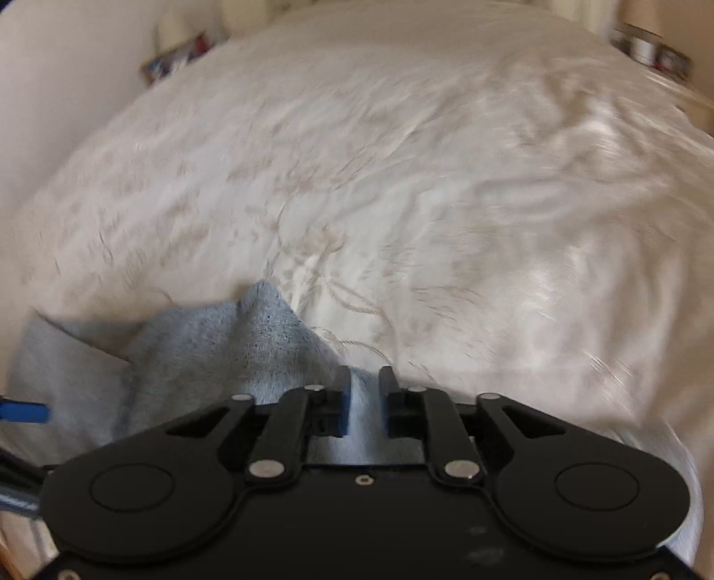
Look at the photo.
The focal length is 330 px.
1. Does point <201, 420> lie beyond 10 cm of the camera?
No.
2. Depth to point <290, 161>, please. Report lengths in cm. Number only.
31.8
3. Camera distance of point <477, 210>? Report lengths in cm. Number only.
24.3
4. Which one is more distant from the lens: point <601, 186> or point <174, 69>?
point <174, 69>
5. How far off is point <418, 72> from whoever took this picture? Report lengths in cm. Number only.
43.2
